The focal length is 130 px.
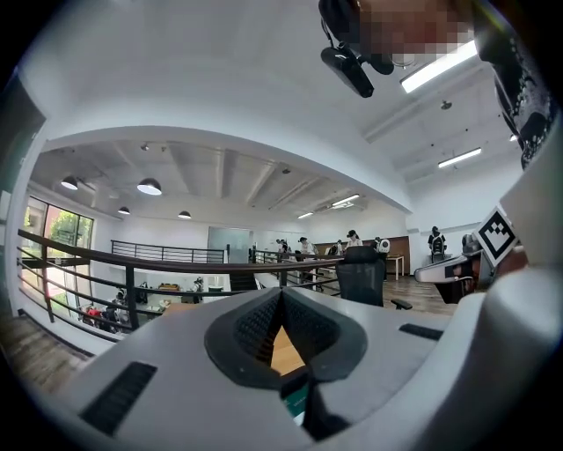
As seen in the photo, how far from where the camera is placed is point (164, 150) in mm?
2426

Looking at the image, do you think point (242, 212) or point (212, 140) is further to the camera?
point (242, 212)

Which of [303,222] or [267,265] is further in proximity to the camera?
[303,222]

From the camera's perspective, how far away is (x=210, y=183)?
4878mm

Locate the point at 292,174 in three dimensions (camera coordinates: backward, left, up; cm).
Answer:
(-437.2, -44.1, 168.9)

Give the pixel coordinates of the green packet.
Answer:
(296, 401)

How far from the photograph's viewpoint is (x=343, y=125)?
2144mm

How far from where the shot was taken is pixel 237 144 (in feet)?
3.895

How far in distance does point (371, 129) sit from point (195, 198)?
6747 mm

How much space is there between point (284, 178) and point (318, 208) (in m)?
2.360

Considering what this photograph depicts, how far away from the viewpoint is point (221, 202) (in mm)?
5907

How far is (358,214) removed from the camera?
524.9 cm

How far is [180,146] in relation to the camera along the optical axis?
2.800 m

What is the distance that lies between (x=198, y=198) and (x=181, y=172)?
5.909 ft

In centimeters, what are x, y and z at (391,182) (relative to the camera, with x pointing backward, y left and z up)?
(-263.6, -278.2, 102.6)

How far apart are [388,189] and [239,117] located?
3102mm

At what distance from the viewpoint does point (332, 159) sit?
5.439 ft

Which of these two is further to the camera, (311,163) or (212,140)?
(311,163)
